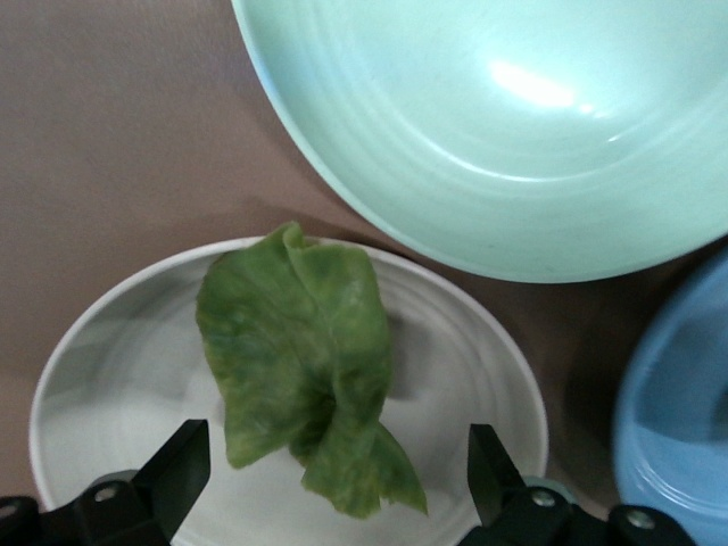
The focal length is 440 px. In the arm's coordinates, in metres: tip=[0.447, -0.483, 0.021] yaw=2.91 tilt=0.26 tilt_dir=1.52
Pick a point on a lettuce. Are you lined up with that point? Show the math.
Lettuce: pixel (302, 364)
Going straight down, the gripper lands at: (339, 444)
Gap right in the image ~ -0.012 m
Gap up in the image ~ 0.032 m
Image right, in the arm's axes = (cos(yaw), sin(yaw)) = (cos(2.91), sin(2.91)) = (-0.973, 0.230)
Image up, in the arm's axes = (-sin(yaw), cos(yaw)) = (-0.230, -0.973)
Move = gap right * image right + gap up * image up = -0.012 * (-0.973, 0.230) + 0.032 * (-0.230, -0.973) = (0.004, -0.034) m
Goal = tip + move = (0.447, -0.483) + (0.004, -0.034) = (0.451, -0.517) m
Length of the move = sqrt(0.004**2 + (-0.034)**2) = 0.034 m
Lined up (within 0.02 m)? 0.034 >= 0.02, so no
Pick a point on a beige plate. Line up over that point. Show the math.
Beige plate: pixel (115, 364)
Going straight down, the gripper lands at: (339, 444)
Gap right in the image ~ -0.085 m
Gap up in the image ~ 0.028 m
Image right, in the arm's axes = (cos(yaw), sin(yaw)) = (cos(2.91), sin(2.91)) = (-0.973, 0.230)
Image up, in the arm's axes = (-sin(yaw), cos(yaw)) = (-0.230, -0.973)
Move = gap right * image right + gap up * image up = -0.085 * (-0.973, 0.230) + 0.028 * (-0.230, -0.973) = (0.076, -0.047) m
Goal = tip + move = (0.447, -0.483) + (0.076, -0.047) = (0.523, -0.530) m
Length of the move = sqrt(0.076**2 + (-0.047)**2) = 0.089 m
Lined up to begin with (within 0.02 m)? 0.089 >= 0.02, so no
